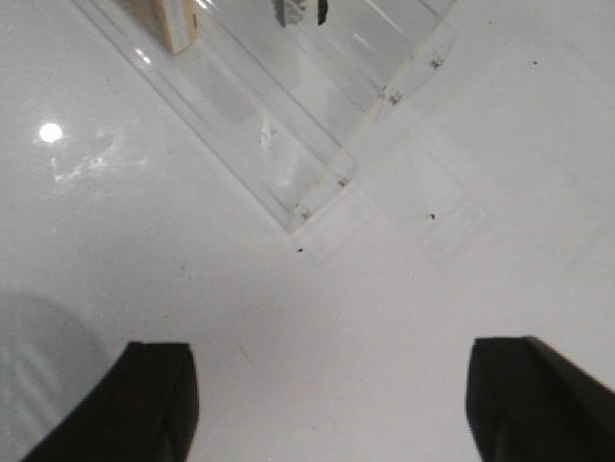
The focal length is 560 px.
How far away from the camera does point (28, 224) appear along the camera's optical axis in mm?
340

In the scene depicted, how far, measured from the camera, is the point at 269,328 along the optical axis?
0.333 m

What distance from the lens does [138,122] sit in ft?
1.200

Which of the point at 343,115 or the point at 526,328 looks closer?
the point at 526,328

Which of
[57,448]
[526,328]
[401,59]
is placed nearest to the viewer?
[57,448]

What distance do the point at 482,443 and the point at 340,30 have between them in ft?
1.144

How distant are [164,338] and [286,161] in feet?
0.438

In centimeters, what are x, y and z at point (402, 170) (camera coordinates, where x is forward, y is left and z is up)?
(37.1, -6.3, 4.0)

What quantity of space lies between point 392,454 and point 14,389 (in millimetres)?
210

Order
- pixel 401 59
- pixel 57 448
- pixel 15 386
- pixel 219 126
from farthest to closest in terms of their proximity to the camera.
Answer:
pixel 401 59 > pixel 219 126 > pixel 15 386 > pixel 57 448

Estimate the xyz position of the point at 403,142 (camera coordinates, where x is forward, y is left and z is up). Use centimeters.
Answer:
(37.7, -6.5, 5.9)

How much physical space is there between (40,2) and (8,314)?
0.210 m

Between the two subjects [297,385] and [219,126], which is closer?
[297,385]

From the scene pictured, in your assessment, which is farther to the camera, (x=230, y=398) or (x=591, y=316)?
(x=591, y=316)

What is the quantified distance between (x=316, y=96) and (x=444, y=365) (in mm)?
192

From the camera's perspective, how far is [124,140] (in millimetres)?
361

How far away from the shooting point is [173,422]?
95 millimetres

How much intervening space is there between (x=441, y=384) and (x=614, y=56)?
27.5 cm

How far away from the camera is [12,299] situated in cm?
32.6

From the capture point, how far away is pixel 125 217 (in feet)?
1.135

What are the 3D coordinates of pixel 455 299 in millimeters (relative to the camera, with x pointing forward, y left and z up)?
(347, -91, -42)

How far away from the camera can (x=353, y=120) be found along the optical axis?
37.9cm

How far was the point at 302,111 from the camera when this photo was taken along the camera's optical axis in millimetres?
378
